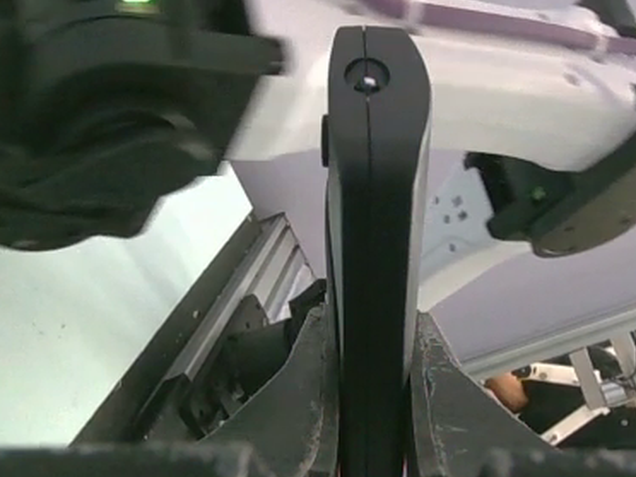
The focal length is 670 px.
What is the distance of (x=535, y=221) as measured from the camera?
0.351 metres

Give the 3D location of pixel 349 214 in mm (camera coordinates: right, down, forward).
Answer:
(4, -3, 85)

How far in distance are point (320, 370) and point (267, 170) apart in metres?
0.773

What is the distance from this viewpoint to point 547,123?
0.922 feet

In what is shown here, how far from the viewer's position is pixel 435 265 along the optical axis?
43.3 centimetres

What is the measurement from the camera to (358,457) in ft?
0.349

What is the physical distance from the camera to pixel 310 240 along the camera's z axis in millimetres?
905

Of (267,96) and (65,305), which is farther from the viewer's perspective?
(65,305)

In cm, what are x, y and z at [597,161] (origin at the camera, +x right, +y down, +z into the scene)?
(13.5, -3.7, 30.9)

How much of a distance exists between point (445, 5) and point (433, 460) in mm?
217

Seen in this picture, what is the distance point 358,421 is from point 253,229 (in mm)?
715

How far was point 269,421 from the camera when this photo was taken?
0.088m

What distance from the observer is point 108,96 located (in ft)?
0.642

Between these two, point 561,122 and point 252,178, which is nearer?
point 561,122

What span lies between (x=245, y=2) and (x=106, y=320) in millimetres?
331

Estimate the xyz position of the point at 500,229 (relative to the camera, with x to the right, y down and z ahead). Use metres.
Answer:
(0.104, -0.005, 0.373)

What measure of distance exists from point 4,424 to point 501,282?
0.658 m

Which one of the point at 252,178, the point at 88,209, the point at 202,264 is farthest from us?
the point at 252,178

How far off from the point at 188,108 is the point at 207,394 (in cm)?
38.8

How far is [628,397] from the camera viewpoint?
1025 millimetres

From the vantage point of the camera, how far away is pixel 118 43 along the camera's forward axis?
0.615 ft

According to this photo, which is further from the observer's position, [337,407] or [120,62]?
[120,62]

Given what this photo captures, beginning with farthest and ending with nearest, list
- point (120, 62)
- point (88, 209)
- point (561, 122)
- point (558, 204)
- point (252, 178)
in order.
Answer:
point (252, 178)
point (558, 204)
point (561, 122)
point (88, 209)
point (120, 62)
